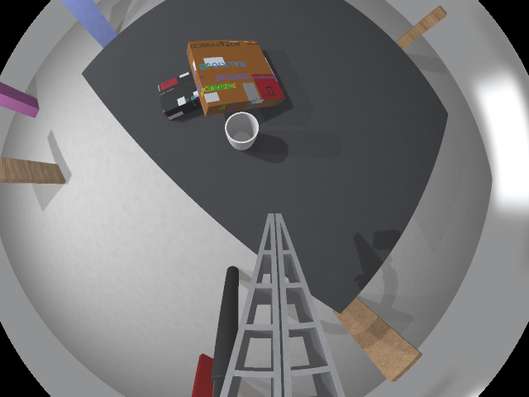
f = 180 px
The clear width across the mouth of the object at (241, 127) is 4.8 centimeters.
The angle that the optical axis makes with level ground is 83 deg.
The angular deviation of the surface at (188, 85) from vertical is 90 deg.
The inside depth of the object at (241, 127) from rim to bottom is 7.7 centimeters.
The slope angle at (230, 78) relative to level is 19 deg.
